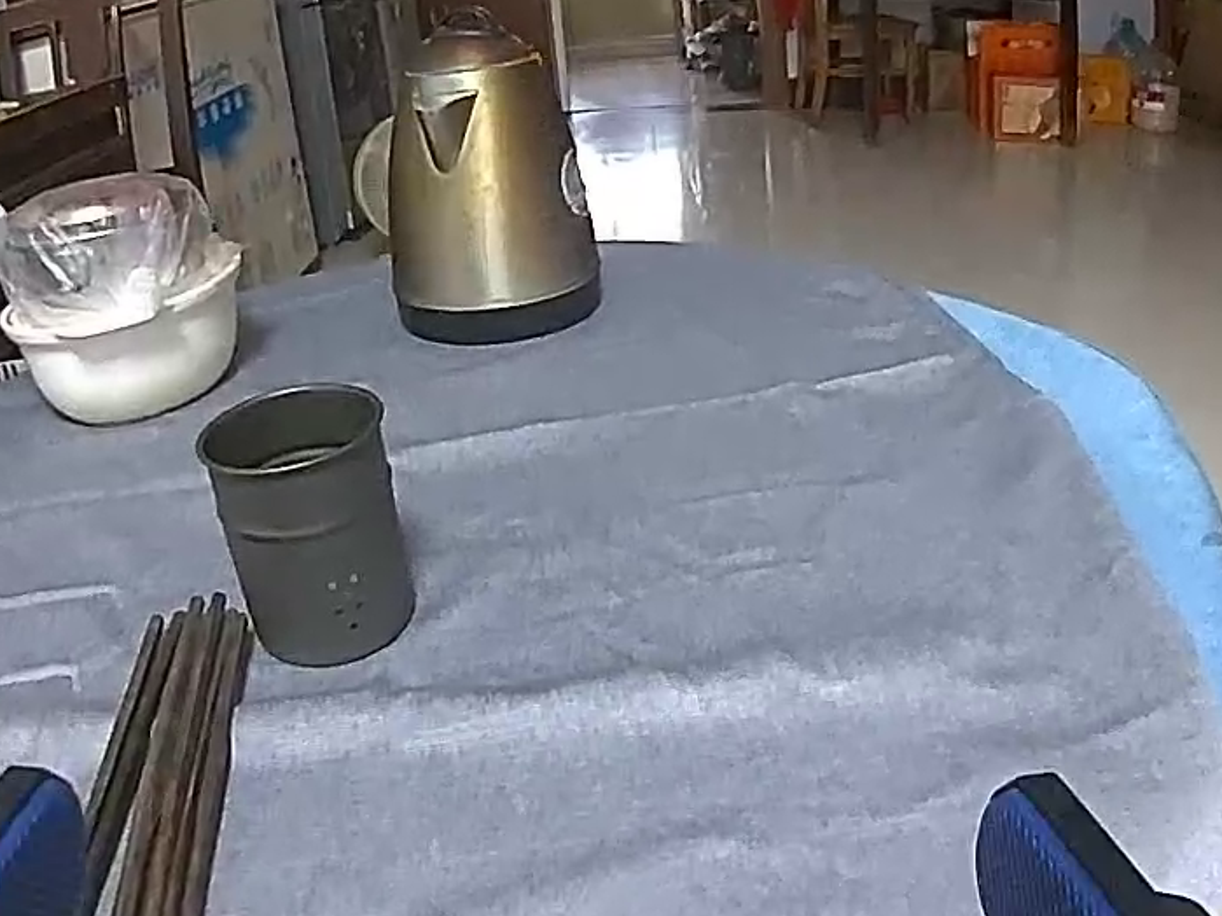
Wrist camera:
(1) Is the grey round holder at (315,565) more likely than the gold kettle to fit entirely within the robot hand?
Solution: Yes.
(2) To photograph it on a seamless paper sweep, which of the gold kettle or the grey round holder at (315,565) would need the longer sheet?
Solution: The gold kettle.
